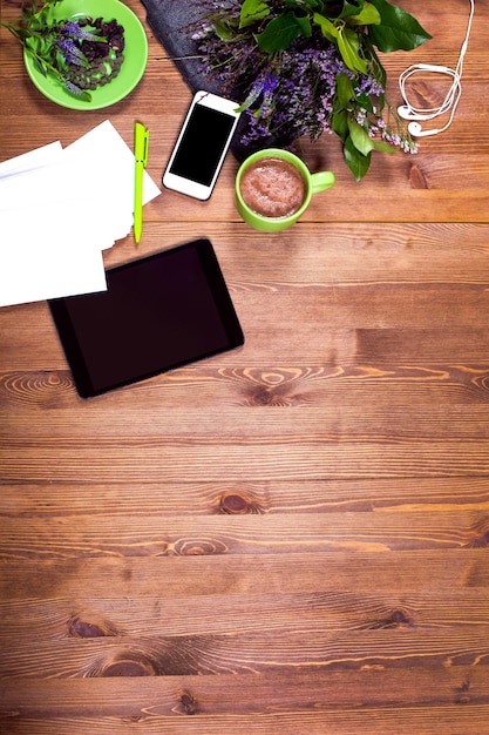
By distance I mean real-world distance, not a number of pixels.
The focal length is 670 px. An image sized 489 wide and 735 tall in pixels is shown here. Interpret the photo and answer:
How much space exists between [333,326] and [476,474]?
335 millimetres

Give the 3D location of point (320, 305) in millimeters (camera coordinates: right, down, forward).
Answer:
(121, -98, 1072)

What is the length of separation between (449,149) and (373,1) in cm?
30

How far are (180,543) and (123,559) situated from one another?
0.30 ft

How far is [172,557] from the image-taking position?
1.07 meters

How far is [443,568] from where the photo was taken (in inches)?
43.1

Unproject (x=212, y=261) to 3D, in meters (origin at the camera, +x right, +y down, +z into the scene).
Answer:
(-0.05, -0.17, 1.05)

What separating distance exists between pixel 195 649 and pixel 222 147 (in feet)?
2.58

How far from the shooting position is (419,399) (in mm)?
1085

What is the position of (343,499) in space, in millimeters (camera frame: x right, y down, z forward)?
(158, 211, 1080)

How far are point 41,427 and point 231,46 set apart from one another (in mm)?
636

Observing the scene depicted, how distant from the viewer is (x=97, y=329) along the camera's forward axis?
1.04 metres

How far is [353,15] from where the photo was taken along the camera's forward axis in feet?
2.75

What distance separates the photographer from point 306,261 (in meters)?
1.07

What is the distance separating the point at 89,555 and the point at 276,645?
33cm

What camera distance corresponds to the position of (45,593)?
1.05 metres

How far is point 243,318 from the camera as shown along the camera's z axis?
106 cm

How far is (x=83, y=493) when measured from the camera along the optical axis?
3.48ft
